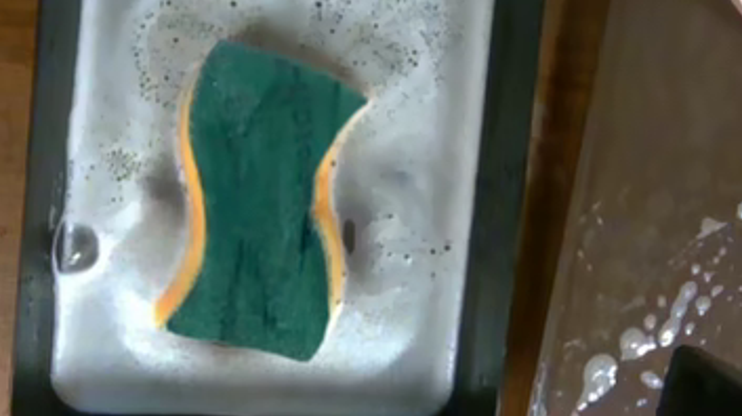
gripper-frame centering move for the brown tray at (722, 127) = Right by 18.7 cm; down by 6.3 cm
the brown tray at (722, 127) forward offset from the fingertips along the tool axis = 22.6 cm
